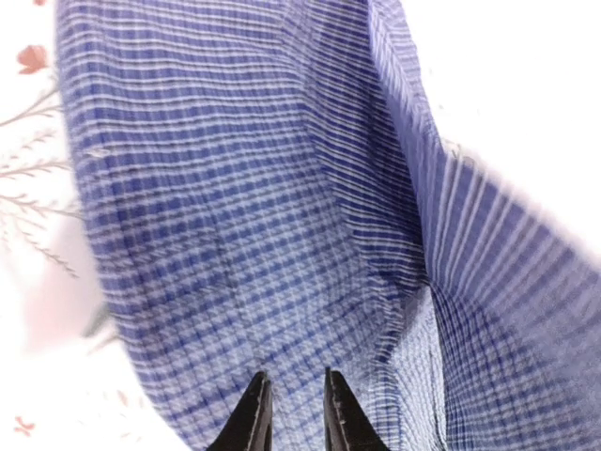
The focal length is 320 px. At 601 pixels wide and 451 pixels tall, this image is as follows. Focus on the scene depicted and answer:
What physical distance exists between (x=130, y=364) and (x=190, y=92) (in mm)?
122

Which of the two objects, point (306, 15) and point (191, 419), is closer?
point (191, 419)

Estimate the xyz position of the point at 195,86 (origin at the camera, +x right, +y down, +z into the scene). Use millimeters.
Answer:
(-47, -62, 133)

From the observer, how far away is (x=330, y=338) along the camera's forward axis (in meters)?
0.161

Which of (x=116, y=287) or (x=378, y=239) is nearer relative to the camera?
(x=116, y=287)

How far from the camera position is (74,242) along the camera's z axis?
106 mm

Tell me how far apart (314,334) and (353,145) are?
10.4cm

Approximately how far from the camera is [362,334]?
17.3 centimetres

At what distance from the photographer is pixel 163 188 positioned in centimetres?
12.5

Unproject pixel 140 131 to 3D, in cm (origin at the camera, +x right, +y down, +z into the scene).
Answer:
(-6.6, -3.8, 12.0)

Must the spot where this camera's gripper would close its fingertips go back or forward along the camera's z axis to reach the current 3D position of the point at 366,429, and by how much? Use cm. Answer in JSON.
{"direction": "back", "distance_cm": 3.3}

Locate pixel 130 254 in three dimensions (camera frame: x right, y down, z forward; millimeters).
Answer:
(-67, 13, 116)

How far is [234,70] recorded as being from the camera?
145 mm

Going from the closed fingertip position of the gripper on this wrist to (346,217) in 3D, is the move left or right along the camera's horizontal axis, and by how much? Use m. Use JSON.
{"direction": "right", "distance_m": 0.027}

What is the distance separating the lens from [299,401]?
0.480 feet

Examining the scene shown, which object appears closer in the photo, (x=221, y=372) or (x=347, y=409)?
(x=347, y=409)

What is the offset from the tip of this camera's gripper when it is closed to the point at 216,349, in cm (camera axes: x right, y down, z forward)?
(-3.7, 0.5, 3.8)

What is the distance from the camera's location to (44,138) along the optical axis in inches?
3.89

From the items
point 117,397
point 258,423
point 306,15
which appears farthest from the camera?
point 306,15

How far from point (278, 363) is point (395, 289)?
0.084 m

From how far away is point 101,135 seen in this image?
0.110 metres

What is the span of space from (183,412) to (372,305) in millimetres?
117

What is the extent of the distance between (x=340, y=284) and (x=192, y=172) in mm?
95

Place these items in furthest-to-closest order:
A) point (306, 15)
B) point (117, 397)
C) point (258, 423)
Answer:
point (306, 15), point (117, 397), point (258, 423)

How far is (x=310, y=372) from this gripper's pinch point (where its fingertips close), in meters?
0.064

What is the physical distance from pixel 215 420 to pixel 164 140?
0.423 feet

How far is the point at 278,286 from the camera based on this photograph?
15.0 centimetres
